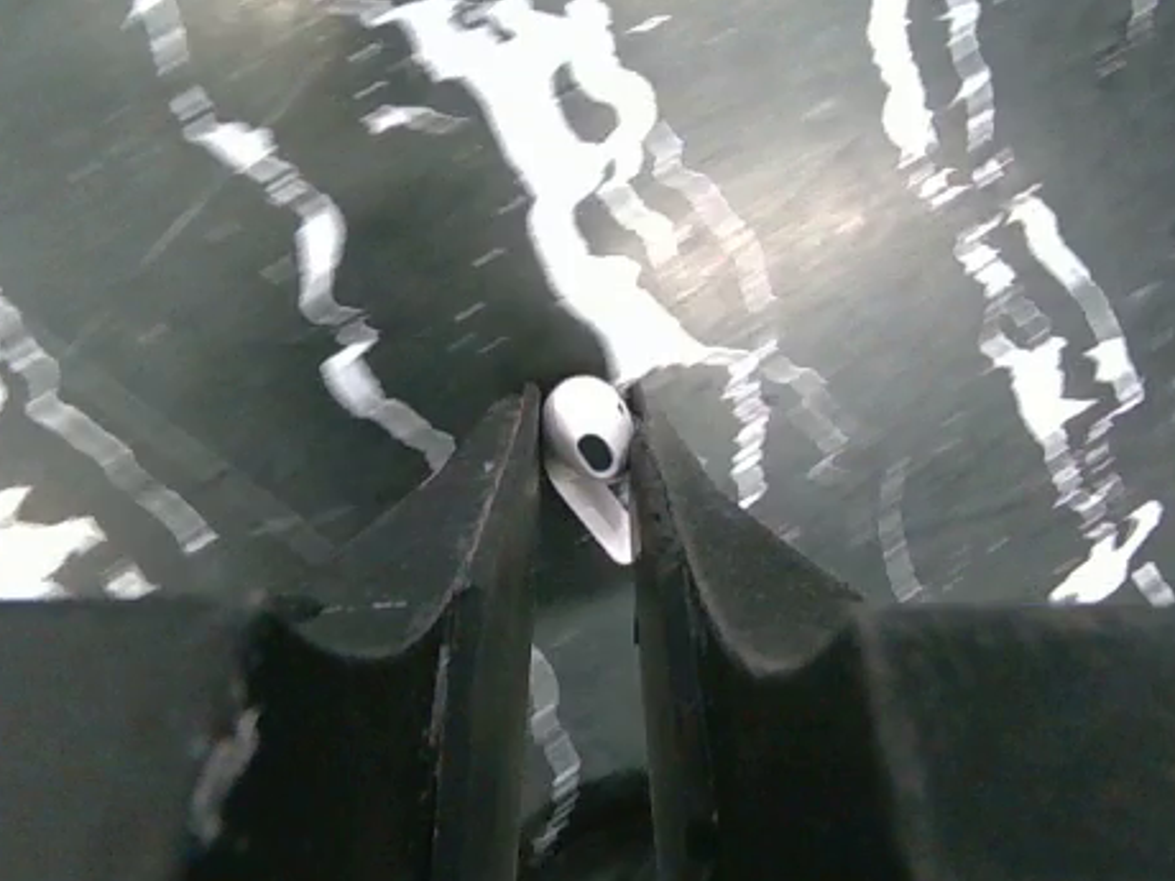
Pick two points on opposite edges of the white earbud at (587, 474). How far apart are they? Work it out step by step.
True span ≈ 2.3 cm
Endpoints: (587, 376), (587, 527)
Span in pixels = 527 − 376 = 151 px
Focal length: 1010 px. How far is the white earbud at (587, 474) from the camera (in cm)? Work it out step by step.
Distance from the camera = focal length × true span ÷ span in pixels = 1010 × 2.3 ÷ 151 = 15.4 cm
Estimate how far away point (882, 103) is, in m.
0.146
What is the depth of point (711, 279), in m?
0.150
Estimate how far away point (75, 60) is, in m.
0.129
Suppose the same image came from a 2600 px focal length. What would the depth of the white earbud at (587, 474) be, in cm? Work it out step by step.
Distance from the camera = focal length × true span ÷ span in pixels = 2600 × 2.3 ÷ 151 = 39.6 cm
